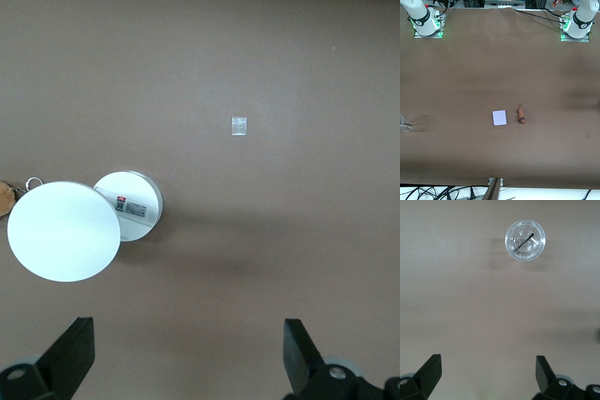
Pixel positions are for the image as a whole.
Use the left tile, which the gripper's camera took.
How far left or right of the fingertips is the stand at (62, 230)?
left: 15.1 centimeters

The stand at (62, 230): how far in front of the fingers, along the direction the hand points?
19.0 centimeters

